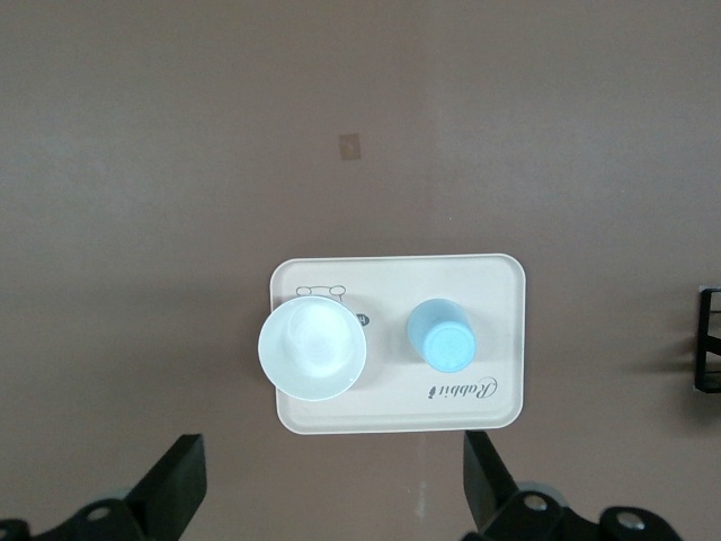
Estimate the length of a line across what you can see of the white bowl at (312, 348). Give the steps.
True size ≈ 11.9 cm
Opposite edges: (258, 349), (365, 349)
Size in pixels = 365 − 258 = 107 px
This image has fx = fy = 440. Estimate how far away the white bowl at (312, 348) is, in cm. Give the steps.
Distance = focal length × true size ÷ size in pixels = 440 × 11.9 ÷ 107 = 48.9 cm
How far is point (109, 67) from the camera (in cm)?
49.5
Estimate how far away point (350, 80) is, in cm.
50.0
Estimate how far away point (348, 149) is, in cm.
51.0
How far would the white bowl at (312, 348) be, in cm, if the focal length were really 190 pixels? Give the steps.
Distance = focal length × true size ÷ size in pixels = 190 × 11.9 ÷ 107 = 21.1 cm
